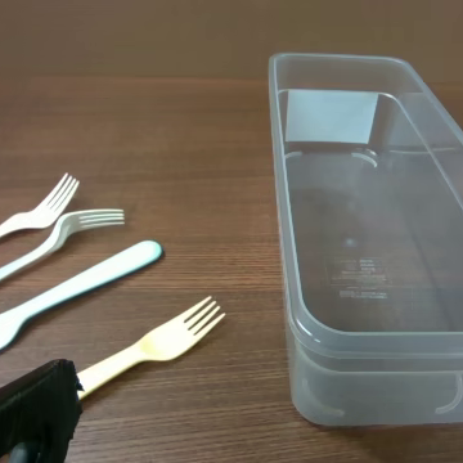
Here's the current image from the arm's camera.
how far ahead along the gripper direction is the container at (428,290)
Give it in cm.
19.1 centimetres.

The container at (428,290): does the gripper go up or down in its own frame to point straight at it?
Down.

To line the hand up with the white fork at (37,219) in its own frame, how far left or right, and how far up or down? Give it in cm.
Left by 19.8 centimetres, down by 6.7 centimetres.

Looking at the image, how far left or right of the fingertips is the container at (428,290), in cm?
Right by 11.1 centimetres.

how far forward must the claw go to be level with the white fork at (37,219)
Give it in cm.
23.8 centimetres.

